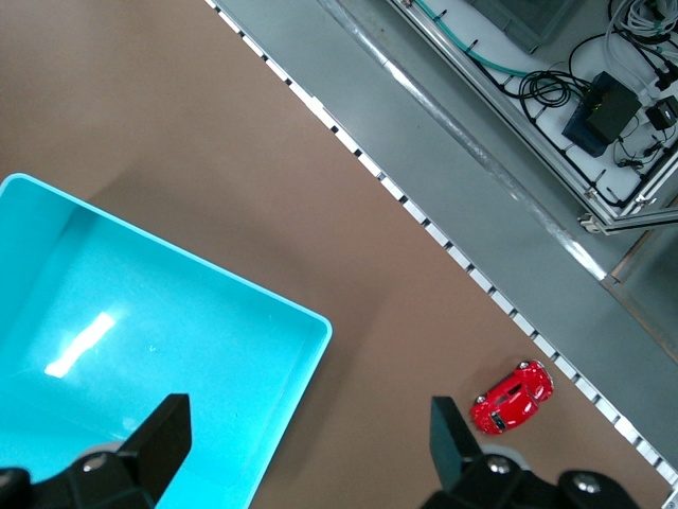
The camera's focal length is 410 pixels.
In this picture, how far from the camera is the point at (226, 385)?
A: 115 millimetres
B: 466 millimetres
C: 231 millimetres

B

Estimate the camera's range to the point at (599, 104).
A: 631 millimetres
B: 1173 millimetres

B

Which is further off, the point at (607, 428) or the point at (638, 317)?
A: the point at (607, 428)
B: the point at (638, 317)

B

